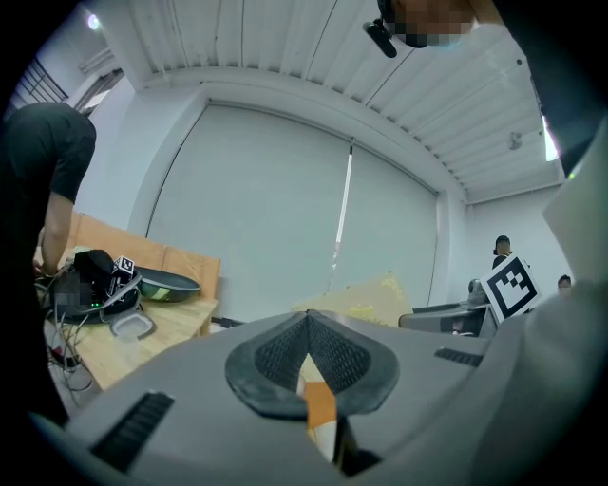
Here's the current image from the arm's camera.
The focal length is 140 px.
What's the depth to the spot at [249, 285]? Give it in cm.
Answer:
Around 113.2 cm.
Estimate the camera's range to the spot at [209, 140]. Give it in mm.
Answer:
1090 mm.
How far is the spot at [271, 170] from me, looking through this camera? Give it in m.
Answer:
Approximately 1.233 m.
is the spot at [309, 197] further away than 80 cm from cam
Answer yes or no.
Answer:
yes
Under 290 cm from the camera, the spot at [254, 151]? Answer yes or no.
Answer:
yes
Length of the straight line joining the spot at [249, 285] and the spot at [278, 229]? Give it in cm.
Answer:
I get 54.0 cm.
